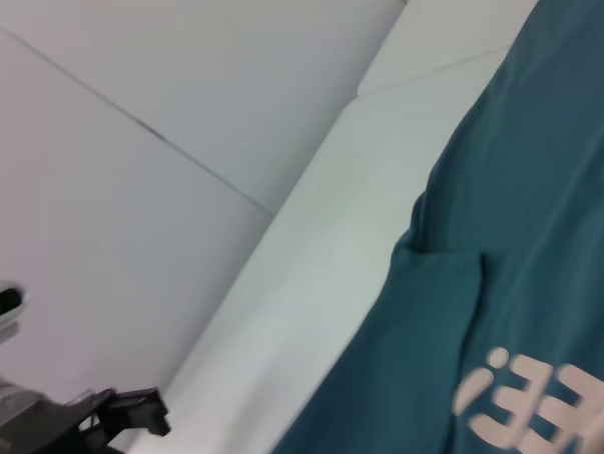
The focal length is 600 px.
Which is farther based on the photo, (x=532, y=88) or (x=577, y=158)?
(x=532, y=88)

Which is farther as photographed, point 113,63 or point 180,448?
point 113,63

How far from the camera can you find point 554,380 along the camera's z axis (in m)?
0.325

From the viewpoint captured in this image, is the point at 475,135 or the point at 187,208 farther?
the point at 187,208

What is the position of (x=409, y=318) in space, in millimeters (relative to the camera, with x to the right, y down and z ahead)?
(80, 68, 453)

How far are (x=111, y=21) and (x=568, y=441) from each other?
0.750m

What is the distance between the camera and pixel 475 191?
48.2 cm

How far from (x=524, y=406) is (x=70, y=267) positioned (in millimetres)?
645

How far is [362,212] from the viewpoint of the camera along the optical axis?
2.110 feet

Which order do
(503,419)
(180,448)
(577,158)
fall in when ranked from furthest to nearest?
(180,448) > (577,158) > (503,419)

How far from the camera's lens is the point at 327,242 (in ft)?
2.206

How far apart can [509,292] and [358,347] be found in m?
0.140

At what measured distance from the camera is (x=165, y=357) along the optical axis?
2.818 feet

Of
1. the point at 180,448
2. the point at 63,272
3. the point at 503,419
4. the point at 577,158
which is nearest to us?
the point at 503,419

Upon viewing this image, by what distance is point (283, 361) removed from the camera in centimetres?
59.2

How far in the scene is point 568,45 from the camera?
485 millimetres

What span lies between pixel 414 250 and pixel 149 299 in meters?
0.480

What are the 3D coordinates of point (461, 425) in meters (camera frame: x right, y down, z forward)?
(0.094, 0.118, 0.361)

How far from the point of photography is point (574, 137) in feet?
1.381

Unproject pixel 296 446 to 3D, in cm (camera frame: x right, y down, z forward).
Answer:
(-0.4, 16.3, 45.2)

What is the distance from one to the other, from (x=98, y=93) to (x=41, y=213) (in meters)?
0.176

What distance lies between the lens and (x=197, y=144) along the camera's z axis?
2.871 ft

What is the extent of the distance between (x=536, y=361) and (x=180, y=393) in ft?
1.742
